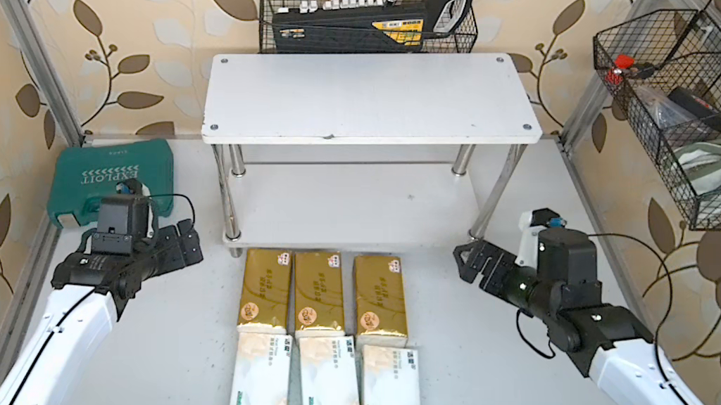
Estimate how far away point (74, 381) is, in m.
0.494
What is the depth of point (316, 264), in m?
0.940
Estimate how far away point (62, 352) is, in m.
0.487
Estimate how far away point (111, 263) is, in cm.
58.1
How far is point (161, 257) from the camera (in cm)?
73.1
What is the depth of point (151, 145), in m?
1.166
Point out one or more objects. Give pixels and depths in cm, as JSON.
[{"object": "white two-tier shelf", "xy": [408, 148], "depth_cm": 122.8}]
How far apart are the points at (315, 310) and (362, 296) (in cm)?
8.7
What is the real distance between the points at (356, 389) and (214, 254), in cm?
38.8
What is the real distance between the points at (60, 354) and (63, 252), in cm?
61.8
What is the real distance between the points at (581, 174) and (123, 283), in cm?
110.3
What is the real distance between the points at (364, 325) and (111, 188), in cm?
59.3
